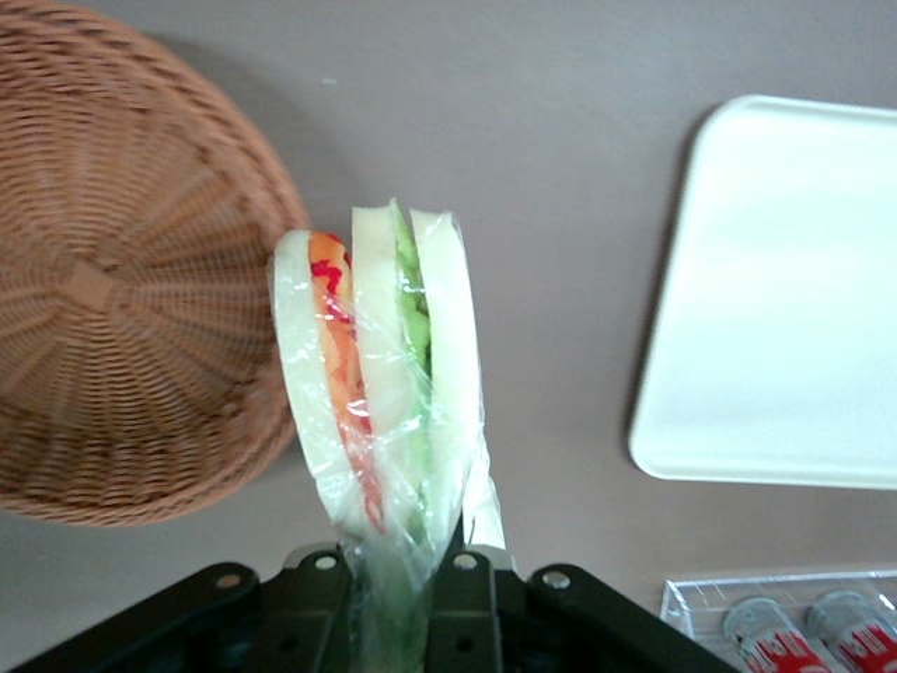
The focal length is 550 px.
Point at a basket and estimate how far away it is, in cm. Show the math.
Position in the image: (147, 204)
Edge pixels: (154, 42), (154, 520)
Apparent size = 520 - 42 = 478 px
Actual size ≈ 27.2 cm
Distance = focal length × actual size / apparent size = 550 × 27.2 / 478 = 31.3 cm
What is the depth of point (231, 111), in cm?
26.4
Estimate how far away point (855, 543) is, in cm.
45.6
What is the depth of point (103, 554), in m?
0.414
